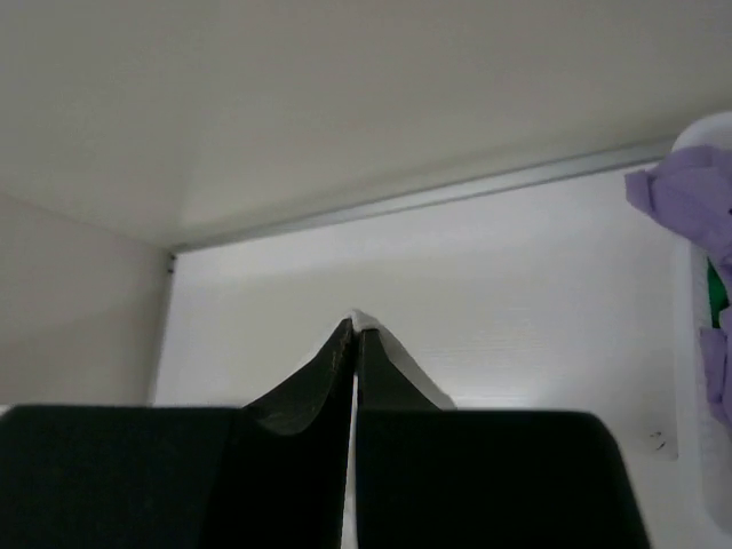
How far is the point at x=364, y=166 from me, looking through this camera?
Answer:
About 0.601 m from the camera.
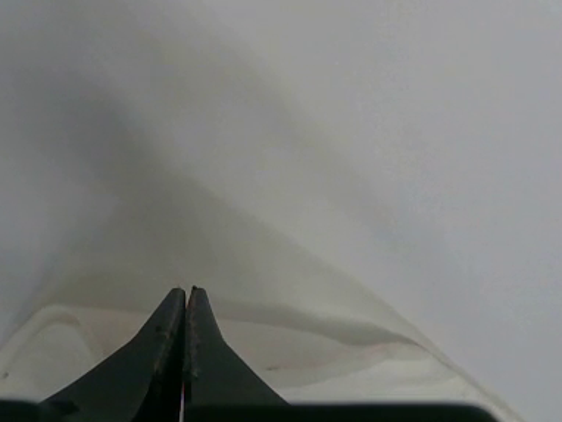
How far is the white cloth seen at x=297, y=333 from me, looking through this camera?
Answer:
About 0.211 m from the camera.
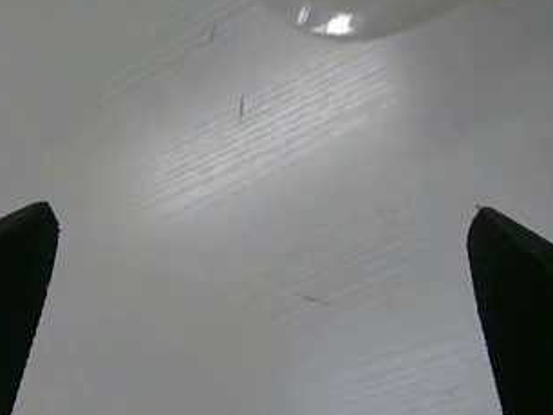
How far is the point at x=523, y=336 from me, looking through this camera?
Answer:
About 0.119 m from the camera.
